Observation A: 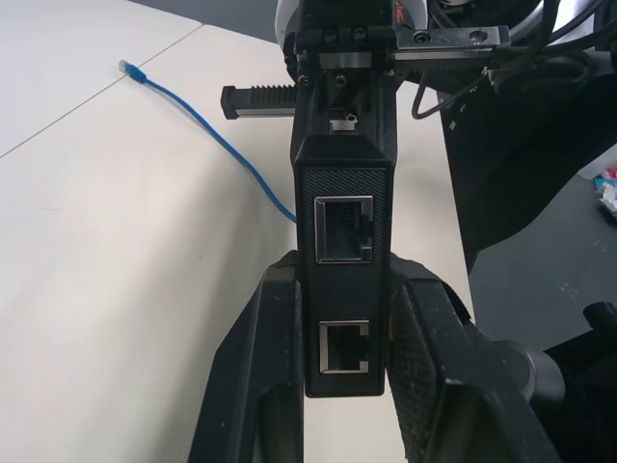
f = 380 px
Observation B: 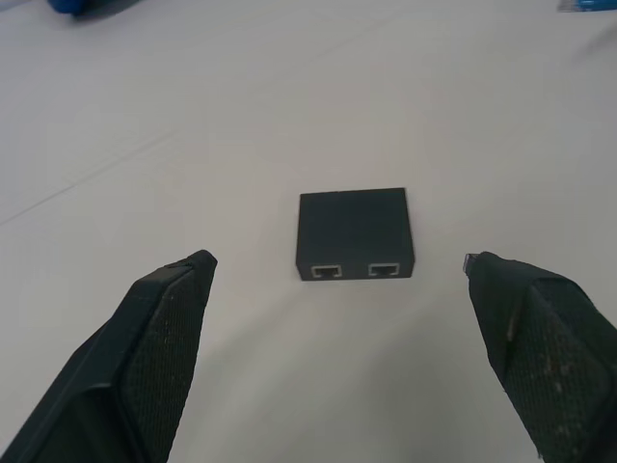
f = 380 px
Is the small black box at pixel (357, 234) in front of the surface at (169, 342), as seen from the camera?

No

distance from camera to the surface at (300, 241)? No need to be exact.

Depth: 18 cm.

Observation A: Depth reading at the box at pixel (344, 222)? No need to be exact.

It's about 8 cm away.

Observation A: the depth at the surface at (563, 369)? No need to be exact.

Looks like 40 cm.

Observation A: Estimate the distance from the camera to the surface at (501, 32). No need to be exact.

It's about 14 cm away.

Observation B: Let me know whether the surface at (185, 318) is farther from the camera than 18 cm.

No

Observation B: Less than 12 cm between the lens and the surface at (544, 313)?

Yes

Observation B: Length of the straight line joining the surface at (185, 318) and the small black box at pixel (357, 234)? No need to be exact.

About 11 cm, straight-line.

